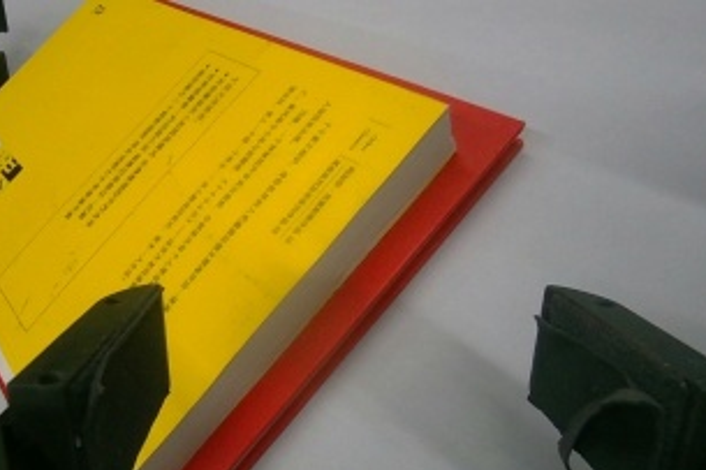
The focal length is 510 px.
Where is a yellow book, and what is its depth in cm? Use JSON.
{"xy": [186, 158], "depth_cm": 17.2}
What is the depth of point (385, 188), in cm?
14.0
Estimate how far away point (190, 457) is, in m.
0.14
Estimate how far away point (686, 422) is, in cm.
6.2
